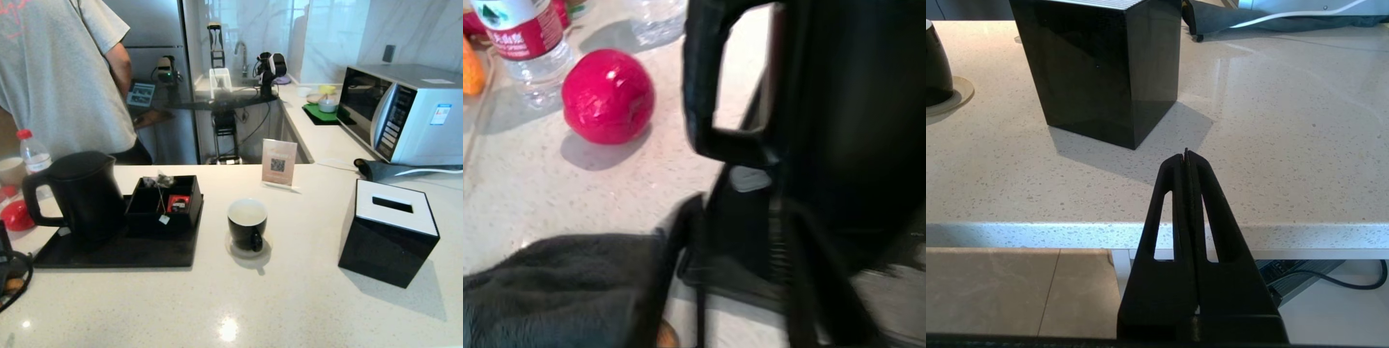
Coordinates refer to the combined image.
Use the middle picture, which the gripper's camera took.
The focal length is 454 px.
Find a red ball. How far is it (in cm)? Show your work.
Location: (608, 97)
Edges: (608, 49), (608, 144)
Span in pixels = 144 − 49 = 95 px
Real span ≈ 7.8 cm
Depth = focal length × real span ÷ span in pixels = 454 × 7.8 ÷ 95 = 37.3 cm
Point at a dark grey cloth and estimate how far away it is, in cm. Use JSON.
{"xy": [534, 329], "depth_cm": 28.2}
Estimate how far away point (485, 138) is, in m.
0.434
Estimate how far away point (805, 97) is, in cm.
26.1
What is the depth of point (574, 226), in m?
0.369
